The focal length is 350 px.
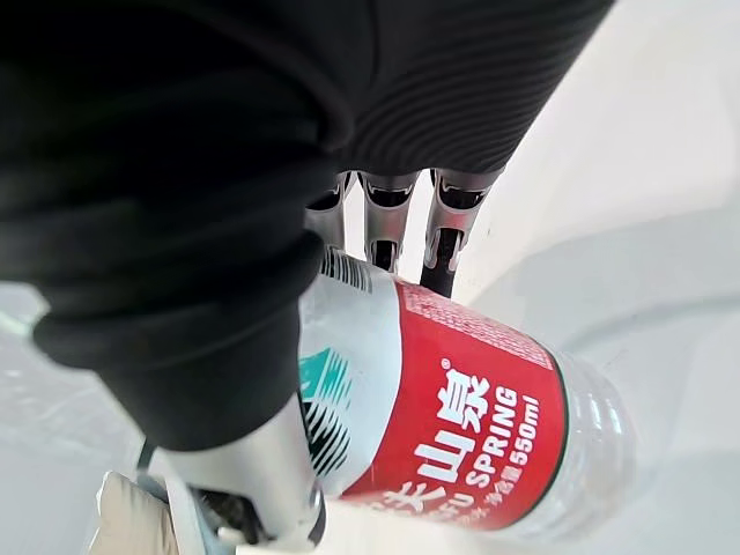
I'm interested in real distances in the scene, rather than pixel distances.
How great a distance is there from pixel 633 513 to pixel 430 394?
0.390ft

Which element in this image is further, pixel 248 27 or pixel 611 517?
pixel 611 517

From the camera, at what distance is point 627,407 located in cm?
13.7

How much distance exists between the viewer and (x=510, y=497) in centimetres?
9.9

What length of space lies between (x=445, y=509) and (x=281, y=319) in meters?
0.074

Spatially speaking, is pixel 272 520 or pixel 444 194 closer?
pixel 272 520

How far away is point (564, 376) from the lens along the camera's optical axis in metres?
0.111

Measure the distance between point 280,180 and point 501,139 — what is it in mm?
55

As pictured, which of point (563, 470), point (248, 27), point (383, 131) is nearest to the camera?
point (248, 27)

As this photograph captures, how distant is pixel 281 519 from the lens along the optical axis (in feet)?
0.243

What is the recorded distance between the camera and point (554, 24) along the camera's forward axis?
0.055m

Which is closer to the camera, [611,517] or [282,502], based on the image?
[282,502]

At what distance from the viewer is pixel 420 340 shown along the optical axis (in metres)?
0.094

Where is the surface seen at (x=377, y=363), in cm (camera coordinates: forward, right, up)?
(8.8, 0.5, -1.8)

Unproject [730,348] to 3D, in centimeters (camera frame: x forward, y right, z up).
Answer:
(12.8, 14.0, -2.2)

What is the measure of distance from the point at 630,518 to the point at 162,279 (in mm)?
185

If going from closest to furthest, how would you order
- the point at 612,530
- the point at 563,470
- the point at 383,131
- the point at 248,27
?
the point at 248,27 < the point at 383,131 < the point at 563,470 < the point at 612,530

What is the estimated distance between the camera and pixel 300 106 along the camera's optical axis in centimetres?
4.8

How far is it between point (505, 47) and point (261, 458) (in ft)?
0.278

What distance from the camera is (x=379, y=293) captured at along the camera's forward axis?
3.82 inches

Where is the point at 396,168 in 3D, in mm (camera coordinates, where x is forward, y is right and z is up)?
(86, 9, 30)

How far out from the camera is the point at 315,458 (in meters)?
0.082

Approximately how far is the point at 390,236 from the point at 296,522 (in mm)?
102
